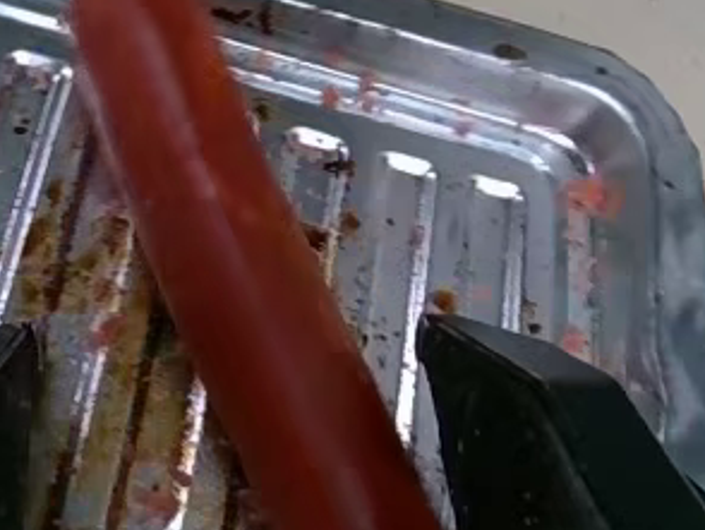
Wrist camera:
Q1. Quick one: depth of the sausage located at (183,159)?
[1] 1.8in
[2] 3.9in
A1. [2]

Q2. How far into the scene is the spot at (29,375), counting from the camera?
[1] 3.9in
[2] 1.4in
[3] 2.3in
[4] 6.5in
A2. [1]

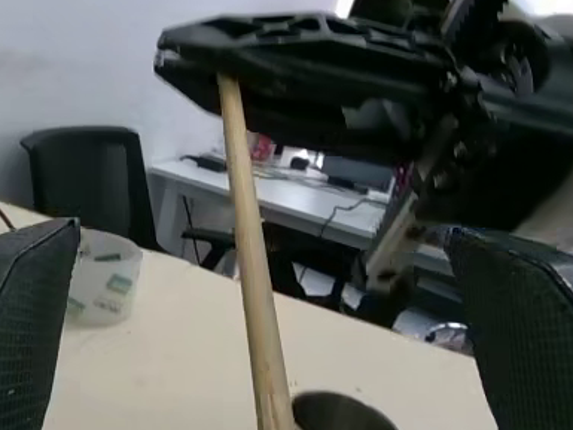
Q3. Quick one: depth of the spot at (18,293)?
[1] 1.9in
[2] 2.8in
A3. [2]

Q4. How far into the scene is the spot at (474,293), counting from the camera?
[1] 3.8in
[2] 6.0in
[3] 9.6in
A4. [1]

